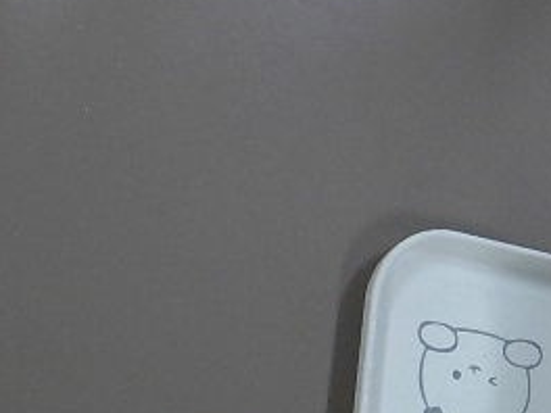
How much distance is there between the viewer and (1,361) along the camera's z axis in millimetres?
332

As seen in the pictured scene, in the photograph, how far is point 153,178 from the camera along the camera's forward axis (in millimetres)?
370

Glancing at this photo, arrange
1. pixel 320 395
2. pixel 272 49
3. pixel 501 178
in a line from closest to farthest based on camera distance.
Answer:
pixel 320 395 → pixel 272 49 → pixel 501 178

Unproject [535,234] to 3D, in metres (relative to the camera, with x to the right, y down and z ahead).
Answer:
(0.113, 0.013, 0.435)

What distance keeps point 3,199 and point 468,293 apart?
19.5 centimetres

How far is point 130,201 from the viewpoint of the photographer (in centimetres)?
36.4

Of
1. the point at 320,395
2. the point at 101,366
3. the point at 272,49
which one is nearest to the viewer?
the point at 101,366

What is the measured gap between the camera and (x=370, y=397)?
383 mm

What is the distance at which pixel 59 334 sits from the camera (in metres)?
0.343

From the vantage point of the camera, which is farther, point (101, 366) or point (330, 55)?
point (330, 55)

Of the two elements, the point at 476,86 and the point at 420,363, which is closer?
the point at 420,363

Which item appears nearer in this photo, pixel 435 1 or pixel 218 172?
pixel 218 172

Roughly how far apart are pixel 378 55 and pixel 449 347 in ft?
0.416

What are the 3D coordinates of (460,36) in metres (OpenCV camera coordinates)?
(0.081, -0.074, 0.442)

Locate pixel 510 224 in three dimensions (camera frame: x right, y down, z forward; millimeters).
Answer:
(101, 8, 431)

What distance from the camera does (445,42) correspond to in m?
0.438

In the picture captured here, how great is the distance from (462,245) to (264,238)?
0.086m

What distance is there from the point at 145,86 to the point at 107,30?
2.6 cm

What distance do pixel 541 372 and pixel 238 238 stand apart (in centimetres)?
14.5

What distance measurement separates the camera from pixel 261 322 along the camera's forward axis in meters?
0.374

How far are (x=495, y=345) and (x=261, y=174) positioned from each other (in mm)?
123

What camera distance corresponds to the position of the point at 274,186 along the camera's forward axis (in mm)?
390

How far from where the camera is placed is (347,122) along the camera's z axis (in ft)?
1.343
